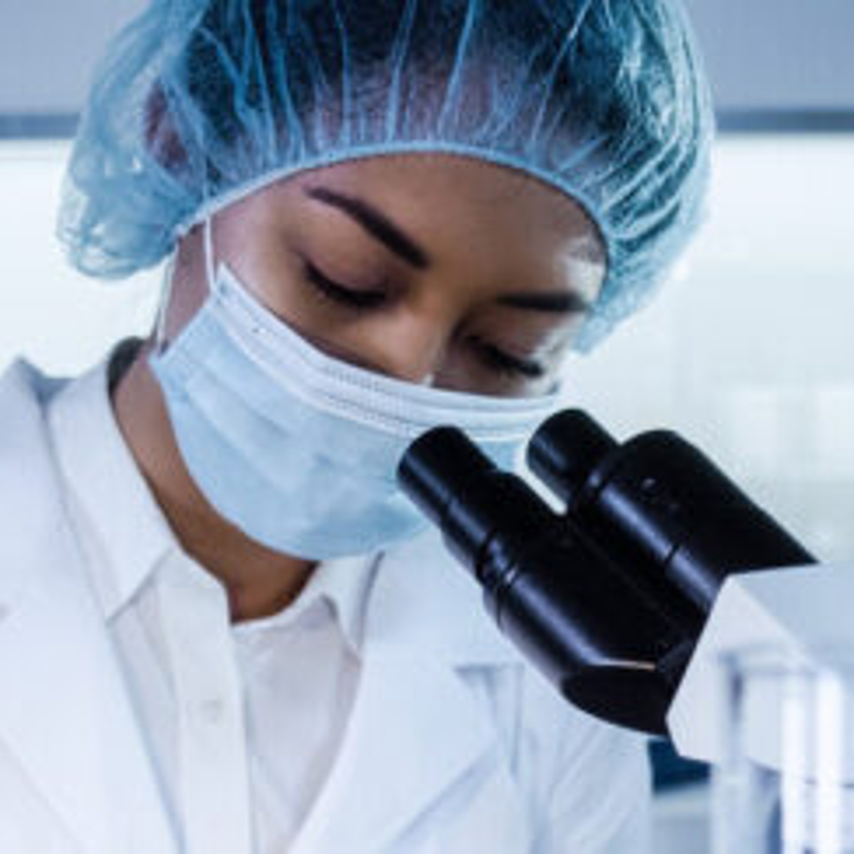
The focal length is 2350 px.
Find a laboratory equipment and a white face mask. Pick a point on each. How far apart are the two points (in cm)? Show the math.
Laboratory equipment: at (680, 586), depth ≈ 72.3 cm
White face mask: at (309, 428), depth ≈ 98.5 cm
Gap across the image ≈ 11.3 cm
Depth gap = 98.5 - 72.3 = 26.2 cm
Total distance = sqrt(gap across the image^2 + depth gap^2) = sqrt(11.3^2 + 26.2^2) = 28.5 cm
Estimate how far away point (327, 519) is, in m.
1.01
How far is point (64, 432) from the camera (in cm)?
107.7
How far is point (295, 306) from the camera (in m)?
0.98
